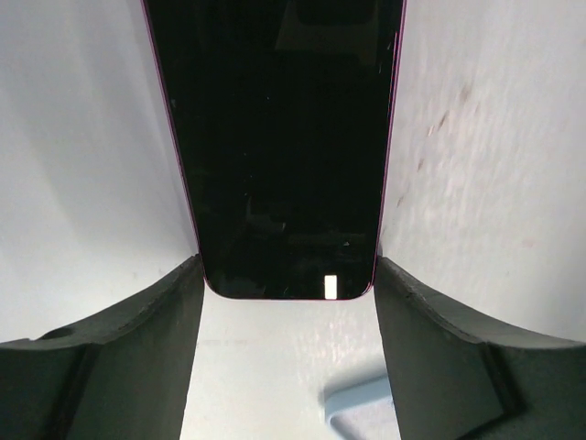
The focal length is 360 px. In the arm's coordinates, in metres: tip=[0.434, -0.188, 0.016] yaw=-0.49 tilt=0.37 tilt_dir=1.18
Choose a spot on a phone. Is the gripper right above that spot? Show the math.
Phone: at (284, 147)
Going straight down, the gripper lands at: (289, 263)
Gap right in the image ≈ 0.000 m
Gap up in the image ≈ 0.053 m
Image right, in the arm's axes = (cos(yaw), sin(yaw)) = (cos(-0.49), sin(-0.49)) = (0.882, -0.471)
Image up, in the arm's axes = (-sin(yaw), cos(yaw)) = (0.471, 0.882)
Move = gap right × image right + gap up × image up = 0.000 × (0.882, -0.471) + 0.053 × (0.471, 0.882) = (0.025, 0.047) m
Target = tip + move = (0.434, -0.188) + (0.025, 0.047) = (0.459, -0.141) m
Distance to move = √(0.025² + 0.047²) = 0.053 m
Lined up (within 0.02 m)? 0.053 ≥ 0.02, so no
